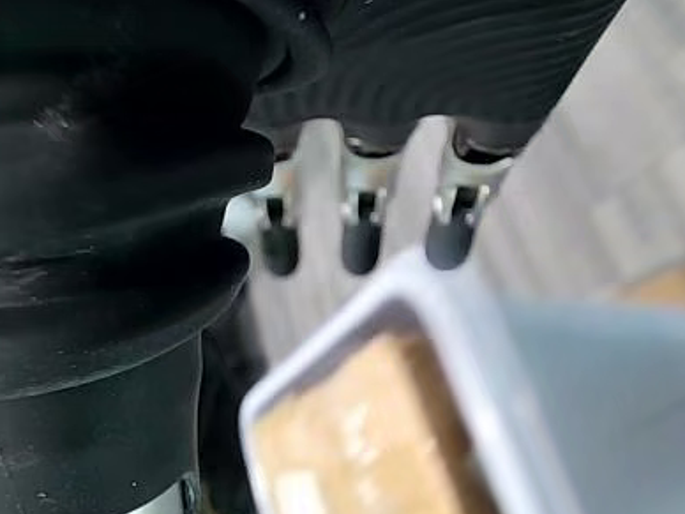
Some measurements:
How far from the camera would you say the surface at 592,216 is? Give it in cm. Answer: 77.7 cm
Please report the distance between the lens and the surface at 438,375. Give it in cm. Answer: 34.9 cm
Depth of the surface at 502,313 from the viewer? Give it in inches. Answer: 15.0 in
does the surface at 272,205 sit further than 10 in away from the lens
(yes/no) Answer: no
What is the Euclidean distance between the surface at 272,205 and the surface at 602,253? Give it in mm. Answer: 718 mm
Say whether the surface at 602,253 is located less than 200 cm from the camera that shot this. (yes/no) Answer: yes
